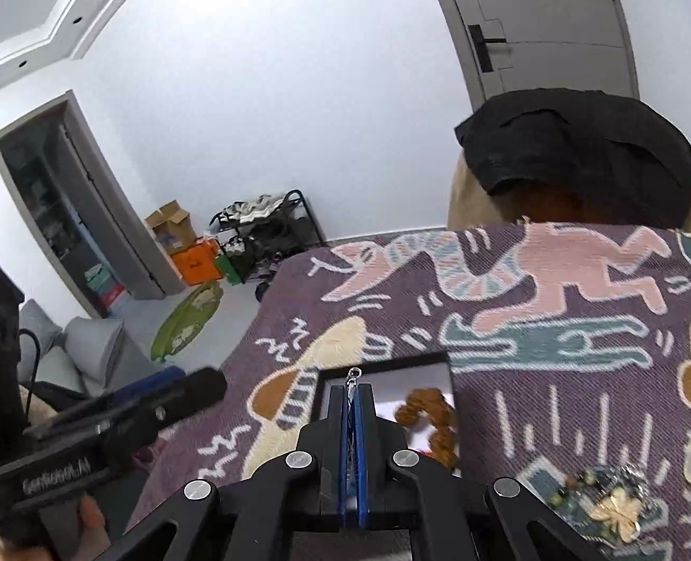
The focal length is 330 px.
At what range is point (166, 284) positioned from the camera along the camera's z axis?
2.596 meters

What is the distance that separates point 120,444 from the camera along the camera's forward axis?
0.087 m

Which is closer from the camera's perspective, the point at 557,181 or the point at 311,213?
the point at 557,181

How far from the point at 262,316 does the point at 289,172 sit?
1548 mm

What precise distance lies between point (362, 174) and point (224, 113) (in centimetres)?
90.5

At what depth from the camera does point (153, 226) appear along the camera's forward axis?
223.8 centimetres

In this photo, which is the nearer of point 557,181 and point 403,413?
point 403,413

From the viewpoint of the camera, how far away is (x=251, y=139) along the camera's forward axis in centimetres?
173.0

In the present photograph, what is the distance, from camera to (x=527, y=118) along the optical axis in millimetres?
455

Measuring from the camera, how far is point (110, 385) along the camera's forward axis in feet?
3.696

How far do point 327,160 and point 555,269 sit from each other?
1.558 m

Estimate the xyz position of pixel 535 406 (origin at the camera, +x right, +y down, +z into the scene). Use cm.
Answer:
(15.4, 9.8, 21.6)

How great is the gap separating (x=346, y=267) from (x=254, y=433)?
0.254 metres

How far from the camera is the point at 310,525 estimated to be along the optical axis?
6.1cm

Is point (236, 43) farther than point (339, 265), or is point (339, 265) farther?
point (236, 43)

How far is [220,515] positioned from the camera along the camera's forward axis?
2.24 inches

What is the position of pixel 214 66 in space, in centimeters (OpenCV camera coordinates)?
(-73.6, -123.9, 145.9)
